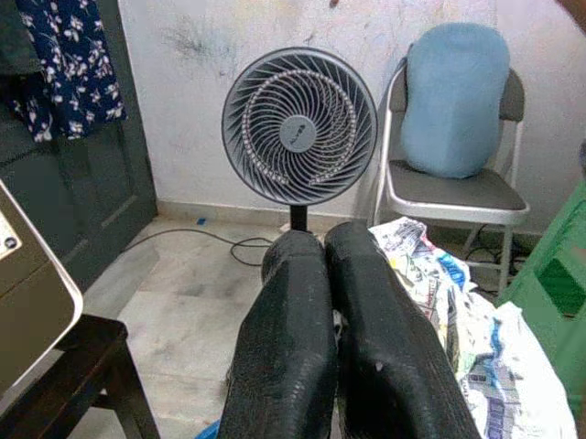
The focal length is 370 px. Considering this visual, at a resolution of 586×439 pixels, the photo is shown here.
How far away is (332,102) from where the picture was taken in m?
0.594

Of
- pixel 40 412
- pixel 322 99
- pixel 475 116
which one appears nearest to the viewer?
pixel 40 412

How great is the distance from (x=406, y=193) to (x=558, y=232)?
35.3 centimetres

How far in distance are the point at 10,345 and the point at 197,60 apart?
1.102 metres

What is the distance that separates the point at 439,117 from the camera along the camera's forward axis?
3.558 ft

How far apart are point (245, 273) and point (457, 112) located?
823mm

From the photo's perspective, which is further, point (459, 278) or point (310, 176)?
point (310, 176)

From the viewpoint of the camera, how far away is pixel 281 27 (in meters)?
1.183

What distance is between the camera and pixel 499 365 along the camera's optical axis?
103 millimetres

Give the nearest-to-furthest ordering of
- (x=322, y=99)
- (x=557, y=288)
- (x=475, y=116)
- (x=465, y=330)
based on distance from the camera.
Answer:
(x=465, y=330) → (x=322, y=99) → (x=557, y=288) → (x=475, y=116)

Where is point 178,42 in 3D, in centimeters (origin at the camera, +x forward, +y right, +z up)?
(124.4, -39.1, 58.4)

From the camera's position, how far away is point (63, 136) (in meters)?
1.034

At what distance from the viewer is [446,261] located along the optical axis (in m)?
0.129

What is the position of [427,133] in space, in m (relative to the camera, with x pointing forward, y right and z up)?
(1.103, 0.396, 0.246)

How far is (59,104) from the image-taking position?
892 mm

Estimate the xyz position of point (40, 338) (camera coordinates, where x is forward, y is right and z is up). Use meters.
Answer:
(0.413, -0.284, -0.138)

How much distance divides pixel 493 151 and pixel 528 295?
443 millimetres

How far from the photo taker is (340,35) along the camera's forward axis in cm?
117.1

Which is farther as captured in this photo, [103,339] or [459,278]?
[103,339]

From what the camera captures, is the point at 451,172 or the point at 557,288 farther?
the point at 451,172

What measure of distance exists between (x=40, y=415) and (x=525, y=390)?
1.782 feet

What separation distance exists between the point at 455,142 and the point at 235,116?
74.7 centimetres

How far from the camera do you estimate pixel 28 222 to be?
1.369ft
